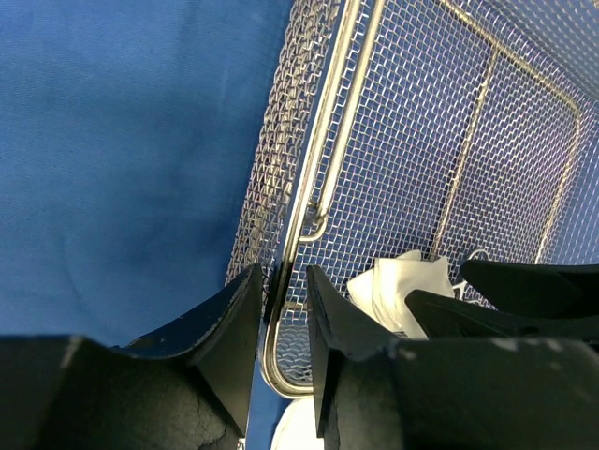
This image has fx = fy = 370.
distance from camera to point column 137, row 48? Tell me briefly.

Close to 6.1 in.

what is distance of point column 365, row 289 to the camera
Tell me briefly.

It's roughly 9.4 in from the lens.

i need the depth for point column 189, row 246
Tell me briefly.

Maybe 7.3 in.

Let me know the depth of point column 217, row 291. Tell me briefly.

7.8 in from the camera.

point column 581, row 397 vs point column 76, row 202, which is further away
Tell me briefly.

The farther one is point column 76, row 202.

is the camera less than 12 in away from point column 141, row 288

yep

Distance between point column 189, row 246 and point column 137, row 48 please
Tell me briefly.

I'd say 3.6 in.

